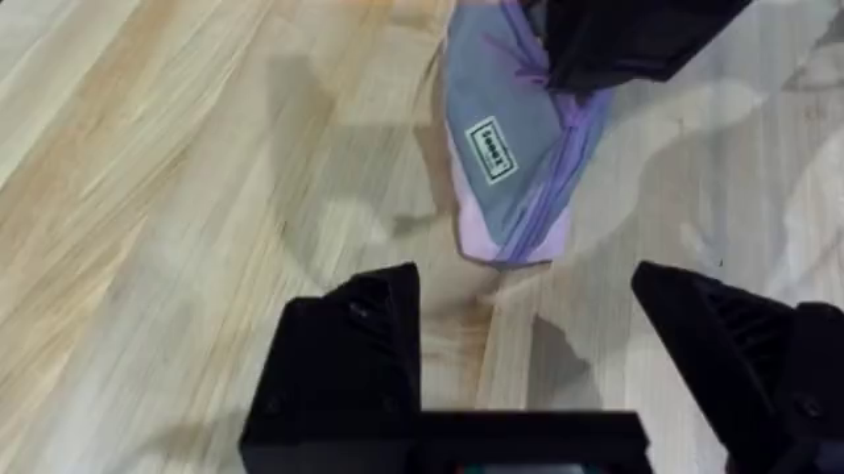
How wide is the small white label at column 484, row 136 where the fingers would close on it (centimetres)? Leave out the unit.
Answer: 2.0
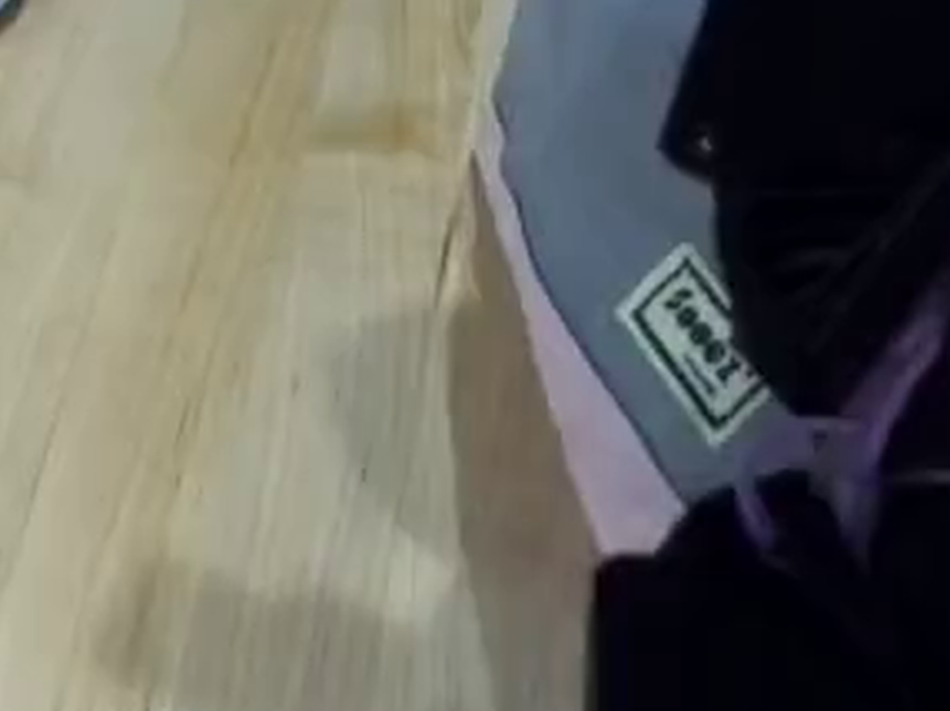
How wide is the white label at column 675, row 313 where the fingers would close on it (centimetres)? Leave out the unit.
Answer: 1.6
